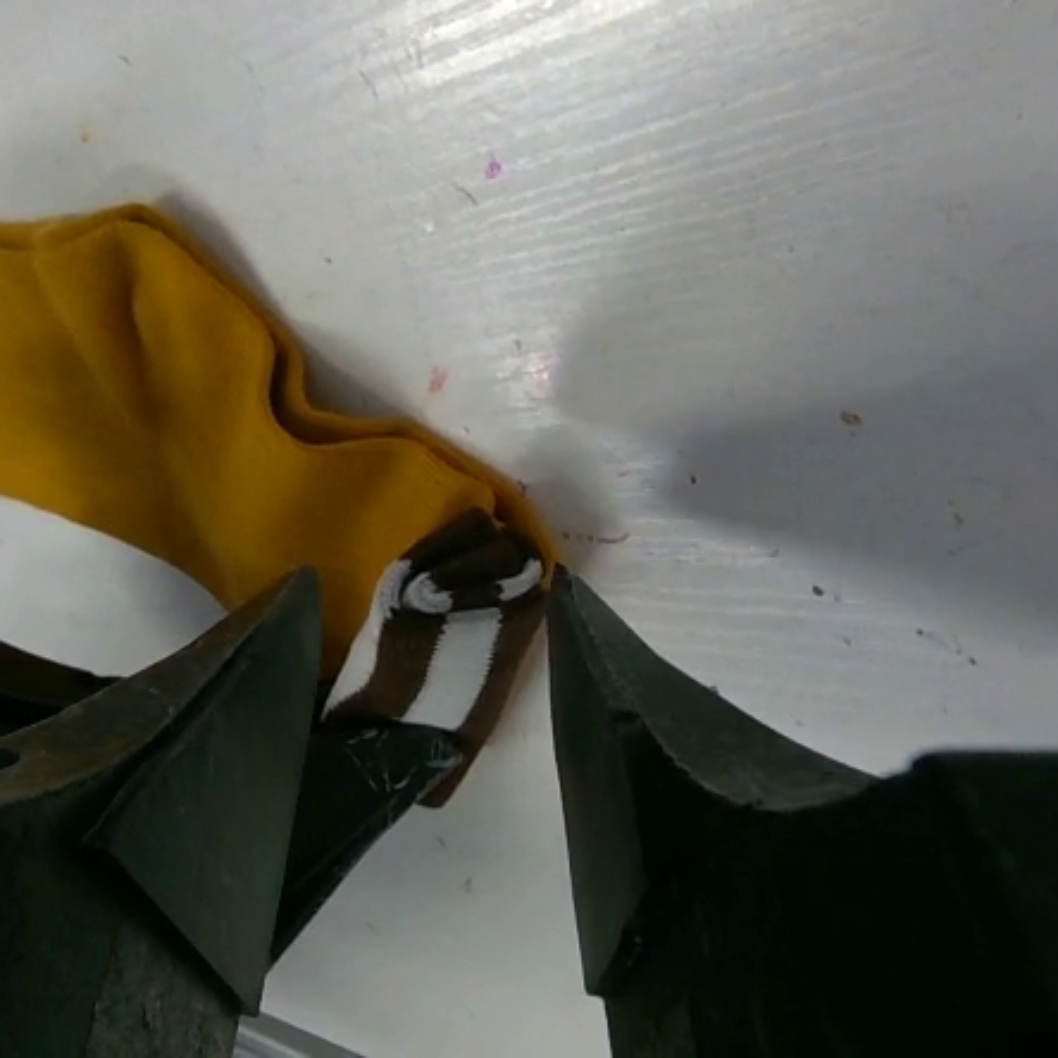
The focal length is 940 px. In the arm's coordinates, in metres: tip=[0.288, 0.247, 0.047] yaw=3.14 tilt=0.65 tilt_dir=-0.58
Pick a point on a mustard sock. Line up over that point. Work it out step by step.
Mustard sock: pixel (77, 368)
Spot straight below the gripper: (539, 497)
Error right in the image ≈ -0.120 m
Error up in the image ≈ 0.002 m
Image right, in the arm's axes = (cos(yaw), sin(yaw)) = (cos(3.14), sin(3.14)) = (-1.000, 0.002)
Image up, in the arm's axes = (-sin(yaw), cos(yaw)) = (-0.002, -1.000)
Move = error right × image right + error up × image up = -0.120 × (-1.000, 0.002) + 0.002 × (-0.002, -1.000) = (0.120, -0.002) m
Target = tip + move = (0.288, 0.247) + (0.120, -0.002) = (0.408, 0.245) m
Length of the move = √(0.120² + (-0.002)²) = 0.120 m
Already lined up (within 0.02 m)? 0.120 ≥ 0.02, so no
